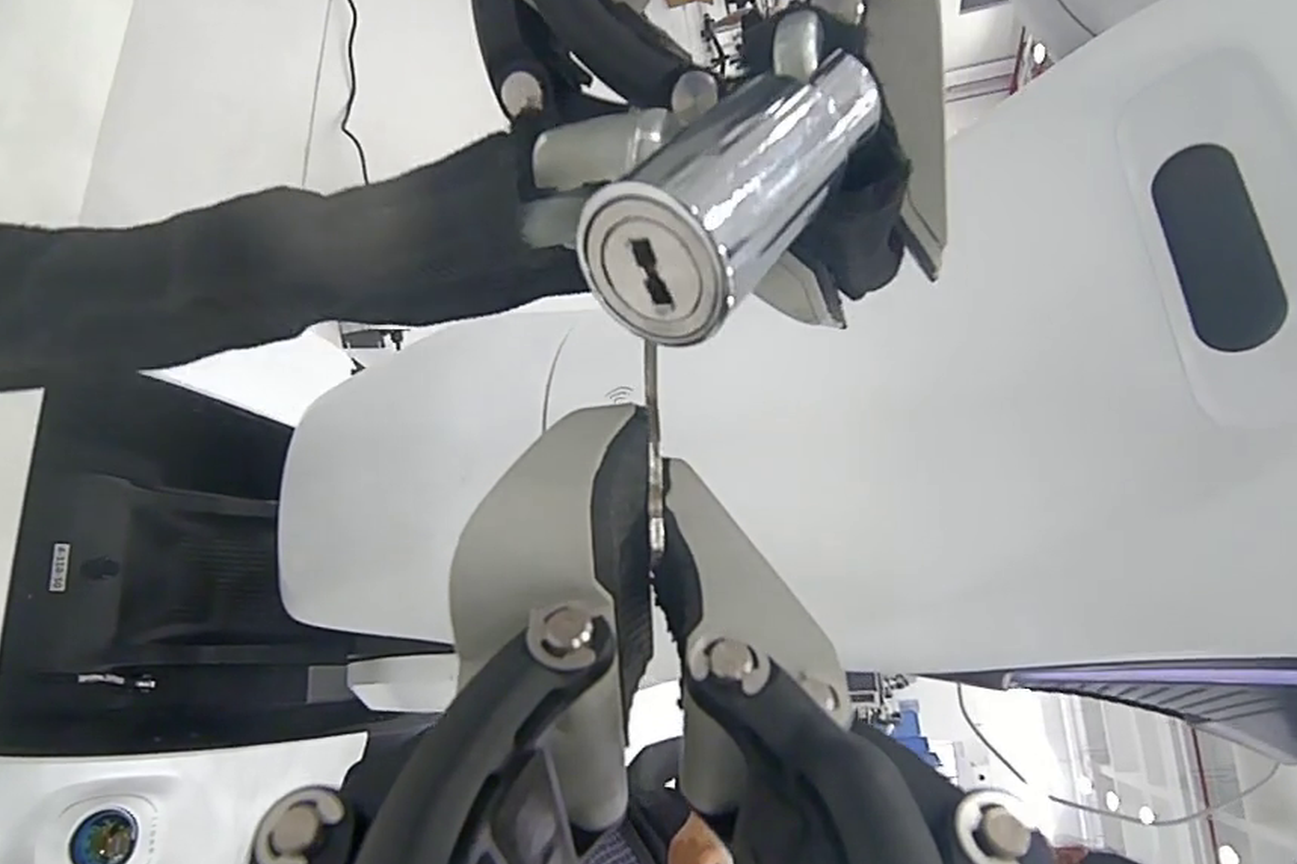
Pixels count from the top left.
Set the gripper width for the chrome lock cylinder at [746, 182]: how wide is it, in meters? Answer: 0.018 meters
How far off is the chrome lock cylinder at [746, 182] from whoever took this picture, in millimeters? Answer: 77 millimeters
